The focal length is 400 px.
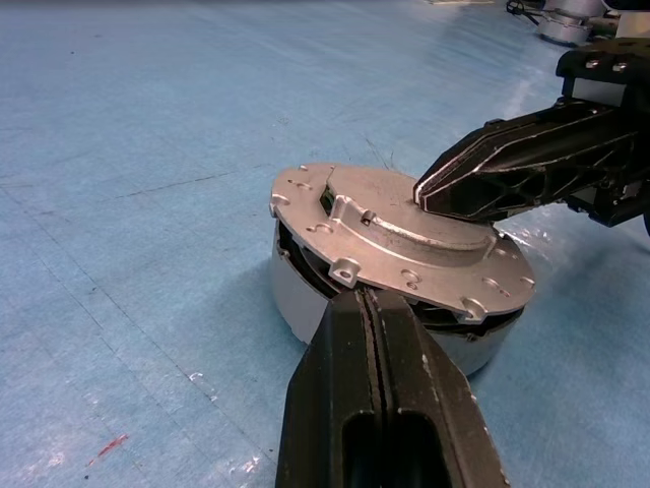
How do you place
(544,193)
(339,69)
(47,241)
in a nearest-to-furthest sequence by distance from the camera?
(544,193) → (47,241) → (339,69)

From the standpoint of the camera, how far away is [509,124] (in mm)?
141

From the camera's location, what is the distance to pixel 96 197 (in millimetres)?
177

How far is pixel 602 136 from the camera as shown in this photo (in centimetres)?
13.5

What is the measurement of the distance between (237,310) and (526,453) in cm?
10.7

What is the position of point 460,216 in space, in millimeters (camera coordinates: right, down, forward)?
(46, -11, 134)

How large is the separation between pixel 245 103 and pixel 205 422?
226 millimetres

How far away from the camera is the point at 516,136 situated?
132 millimetres

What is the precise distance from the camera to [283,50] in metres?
0.39

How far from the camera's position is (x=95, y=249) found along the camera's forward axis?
0.15 m

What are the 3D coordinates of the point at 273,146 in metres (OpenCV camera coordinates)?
(-0.030, -0.062, 0.240)

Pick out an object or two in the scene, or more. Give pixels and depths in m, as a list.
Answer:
- motor housing [304, 300]: 0.120 m

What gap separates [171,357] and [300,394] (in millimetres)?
76

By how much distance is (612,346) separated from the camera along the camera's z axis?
0.570ft

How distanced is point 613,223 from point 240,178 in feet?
0.55

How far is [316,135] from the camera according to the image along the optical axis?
0.863ft

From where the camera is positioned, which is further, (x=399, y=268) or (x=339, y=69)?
(x=339, y=69)

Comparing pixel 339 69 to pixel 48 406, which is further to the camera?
pixel 339 69
